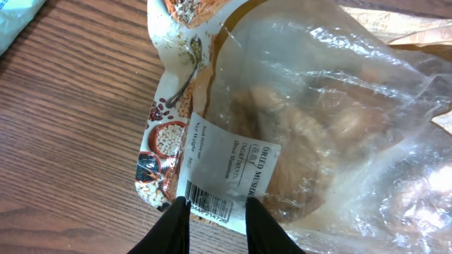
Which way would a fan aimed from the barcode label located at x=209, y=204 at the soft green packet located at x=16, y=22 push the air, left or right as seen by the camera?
left
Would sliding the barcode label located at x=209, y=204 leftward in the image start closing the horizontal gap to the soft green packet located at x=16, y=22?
yes
